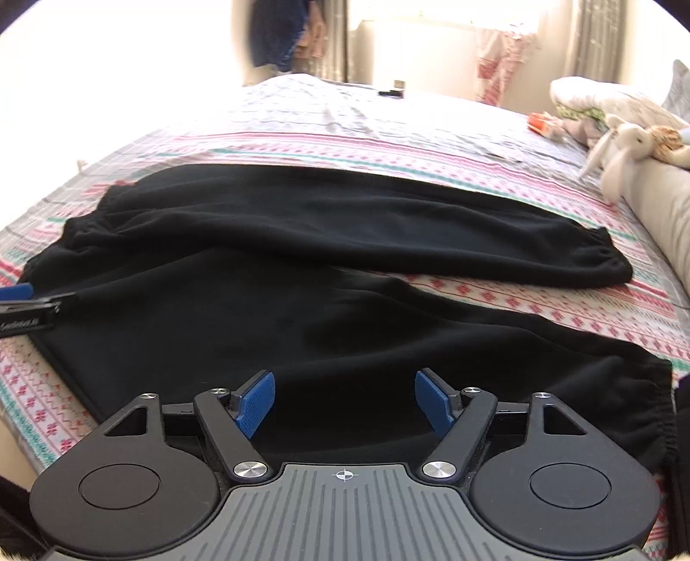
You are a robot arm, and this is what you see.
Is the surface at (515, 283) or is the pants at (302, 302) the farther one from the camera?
The surface at (515, 283) is the more distant one.

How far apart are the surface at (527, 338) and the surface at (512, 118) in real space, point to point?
The distance is about 126.7 cm.

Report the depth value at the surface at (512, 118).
I'd say 107.0 cm.

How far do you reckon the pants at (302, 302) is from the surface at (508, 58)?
Best guess: 240.2 cm.

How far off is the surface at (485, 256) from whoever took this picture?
Its depth is about 32.6 cm.

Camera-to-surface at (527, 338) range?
Maybe 24.1 cm.

